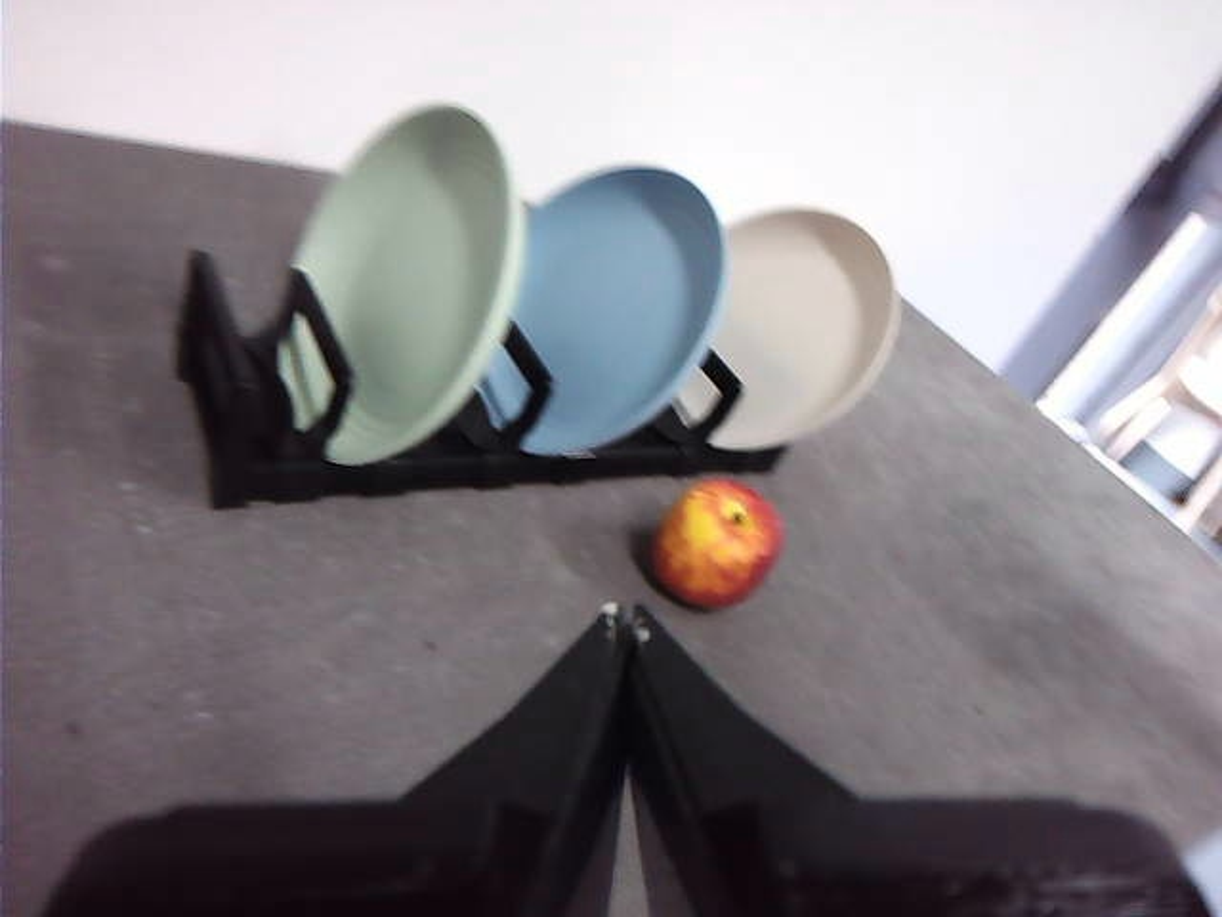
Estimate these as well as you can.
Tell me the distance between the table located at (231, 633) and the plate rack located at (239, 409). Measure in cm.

Between the table located at (231, 633) and the plate rack located at (239, 409), the distance is 10 centimetres.

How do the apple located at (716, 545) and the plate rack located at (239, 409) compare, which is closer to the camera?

Measured from the camera, the closer of the apple located at (716, 545) and the plate rack located at (239, 409) is the plate rack.

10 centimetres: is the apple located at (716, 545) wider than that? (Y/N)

N.

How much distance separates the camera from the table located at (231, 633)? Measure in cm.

The table located at (231, 633) has a depth from the camera of 39 centimetres.

